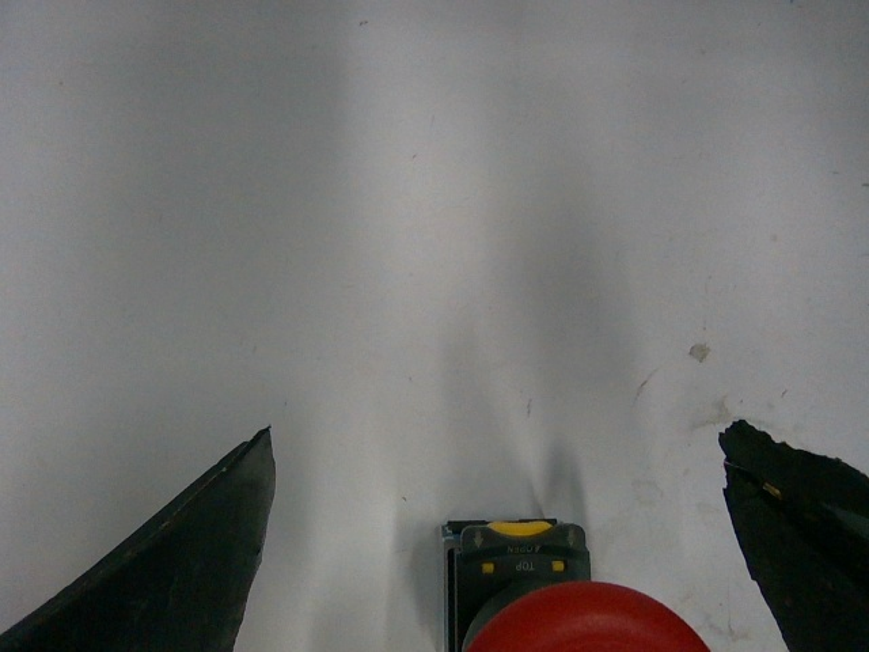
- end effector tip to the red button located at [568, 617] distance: 2.8 cm
